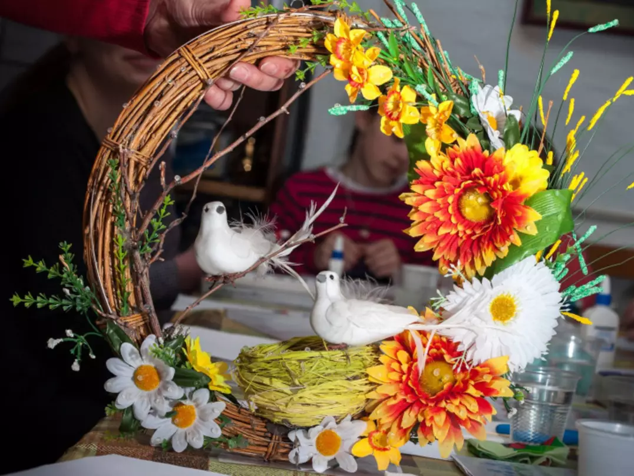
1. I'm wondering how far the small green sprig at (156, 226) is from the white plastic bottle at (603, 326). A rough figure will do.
824 millimetres
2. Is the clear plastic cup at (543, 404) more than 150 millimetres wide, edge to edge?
no
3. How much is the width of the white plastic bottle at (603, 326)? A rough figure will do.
50 millimetres
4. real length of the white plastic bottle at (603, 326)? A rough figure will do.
131 millimetres
